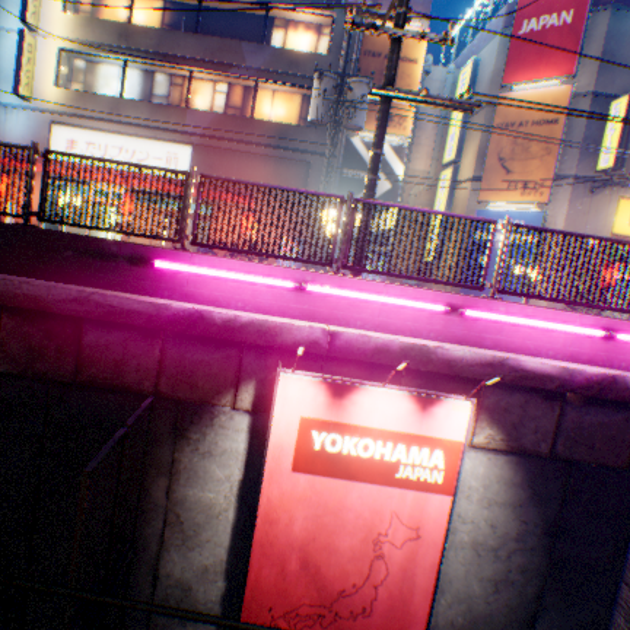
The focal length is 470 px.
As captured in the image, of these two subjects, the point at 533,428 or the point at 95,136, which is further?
the point at 95,136

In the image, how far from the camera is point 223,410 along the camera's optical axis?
697 centimetres

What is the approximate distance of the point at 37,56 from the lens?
59.8 feet

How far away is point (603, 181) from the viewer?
721 inches

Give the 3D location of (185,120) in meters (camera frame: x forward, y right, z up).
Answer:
(19.13, -5.51, 8.24)

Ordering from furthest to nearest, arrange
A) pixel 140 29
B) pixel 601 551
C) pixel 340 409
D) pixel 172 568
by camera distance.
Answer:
1. pixel 140 29
2. pixel 601 551
3. pixel 172 568
4. pixel 340 409

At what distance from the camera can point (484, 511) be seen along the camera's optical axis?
24.7ft

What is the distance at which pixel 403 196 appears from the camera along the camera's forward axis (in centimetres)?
2390

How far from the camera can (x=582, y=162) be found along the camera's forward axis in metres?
18.2

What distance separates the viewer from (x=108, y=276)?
689 cm

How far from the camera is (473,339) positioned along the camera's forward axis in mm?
7529

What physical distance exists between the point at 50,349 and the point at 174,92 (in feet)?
55.8

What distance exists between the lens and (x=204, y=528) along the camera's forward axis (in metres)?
7.20

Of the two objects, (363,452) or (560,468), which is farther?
(560,468)

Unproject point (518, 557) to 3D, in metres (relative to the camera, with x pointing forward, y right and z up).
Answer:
(7.69, 3.11, -3.77)

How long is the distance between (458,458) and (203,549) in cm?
412

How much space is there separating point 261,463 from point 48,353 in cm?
360

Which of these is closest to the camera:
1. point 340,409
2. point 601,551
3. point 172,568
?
point 340,409

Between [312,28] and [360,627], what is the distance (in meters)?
21.5

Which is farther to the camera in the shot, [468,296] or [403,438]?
[468,296]

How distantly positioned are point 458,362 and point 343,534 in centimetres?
293

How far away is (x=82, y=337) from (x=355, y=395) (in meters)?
4.06

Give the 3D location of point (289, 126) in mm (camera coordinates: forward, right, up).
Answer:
(19557, -1147, 7985)
